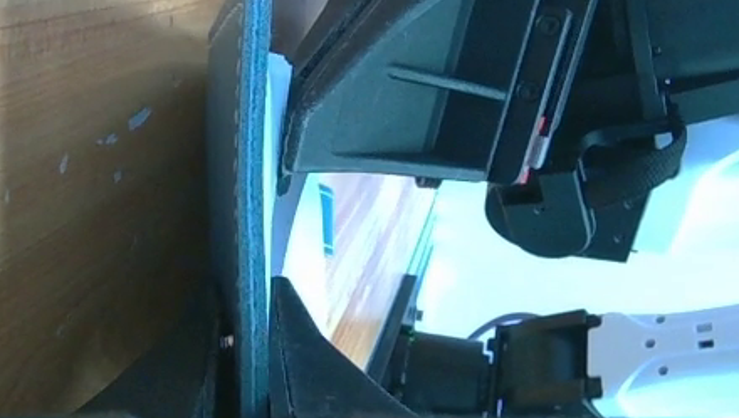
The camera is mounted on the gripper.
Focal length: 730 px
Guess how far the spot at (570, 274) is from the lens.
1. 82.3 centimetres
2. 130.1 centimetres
1
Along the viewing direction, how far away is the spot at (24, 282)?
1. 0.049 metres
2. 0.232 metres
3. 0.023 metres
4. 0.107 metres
4
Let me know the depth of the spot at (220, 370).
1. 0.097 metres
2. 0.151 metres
1
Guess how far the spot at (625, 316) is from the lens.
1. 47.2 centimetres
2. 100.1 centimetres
1
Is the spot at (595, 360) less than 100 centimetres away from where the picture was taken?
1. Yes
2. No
1
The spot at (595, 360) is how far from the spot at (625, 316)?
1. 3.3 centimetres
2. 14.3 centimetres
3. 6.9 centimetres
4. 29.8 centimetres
1
